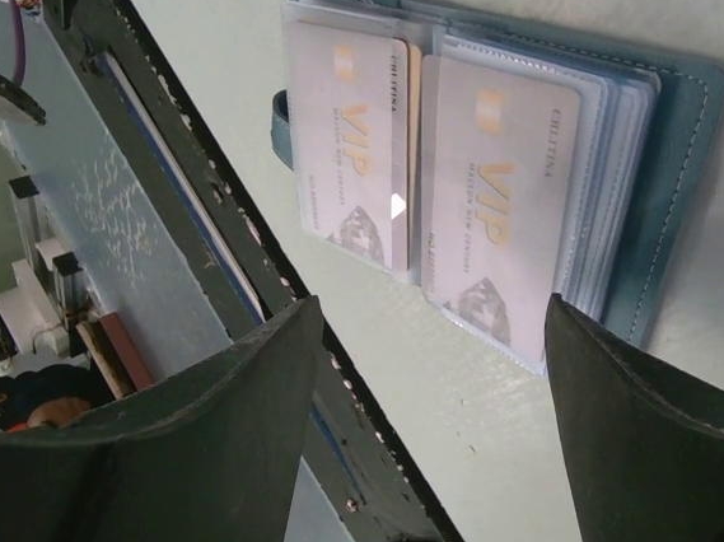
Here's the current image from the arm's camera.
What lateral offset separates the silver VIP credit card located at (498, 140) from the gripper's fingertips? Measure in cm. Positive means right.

+1.8

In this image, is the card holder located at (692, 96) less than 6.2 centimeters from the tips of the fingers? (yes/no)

No.

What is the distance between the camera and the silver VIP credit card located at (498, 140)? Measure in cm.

15.1

